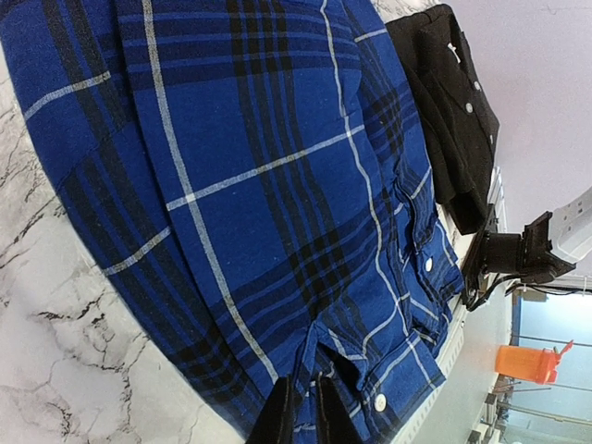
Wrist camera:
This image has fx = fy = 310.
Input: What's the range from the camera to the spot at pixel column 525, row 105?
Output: 0.423 meters
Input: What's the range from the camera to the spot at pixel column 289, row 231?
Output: 0.150 meters
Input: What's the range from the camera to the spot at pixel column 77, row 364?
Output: 0.100 meters
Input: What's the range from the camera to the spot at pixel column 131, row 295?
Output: 0.101 meters
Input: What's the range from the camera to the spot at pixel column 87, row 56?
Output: 0.083 meters
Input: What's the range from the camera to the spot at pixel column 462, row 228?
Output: 0.314 meters
